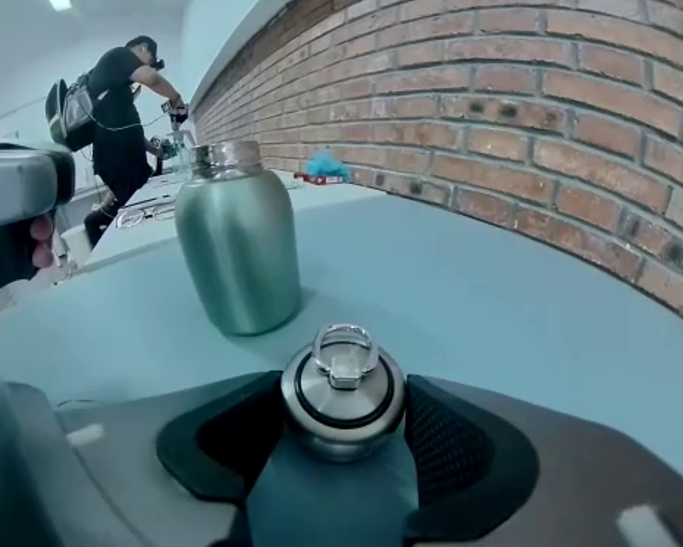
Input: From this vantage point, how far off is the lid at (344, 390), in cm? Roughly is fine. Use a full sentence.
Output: The distance between the lens and the lid at (344, 390) is 8 cm.
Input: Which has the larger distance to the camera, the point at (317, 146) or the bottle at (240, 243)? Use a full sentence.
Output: Seen from the camera, of the point at (317, 146) and the bottle at (240, 243) the further one is the point at (317, 146).
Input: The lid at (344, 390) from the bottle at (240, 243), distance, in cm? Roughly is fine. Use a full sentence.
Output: distance from the lid at (344, 390) to the bottle at (240, 243) is roughly 9 cm
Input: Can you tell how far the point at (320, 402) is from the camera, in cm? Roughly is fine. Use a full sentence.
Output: The z-distance from the camera to the point at (320, 402) is 7 cm.
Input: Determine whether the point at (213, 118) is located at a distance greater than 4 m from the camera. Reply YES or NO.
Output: NO
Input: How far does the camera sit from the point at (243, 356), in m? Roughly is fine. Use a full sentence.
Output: The camera sees the point at (243, 356) at a depth of 0.13 m.
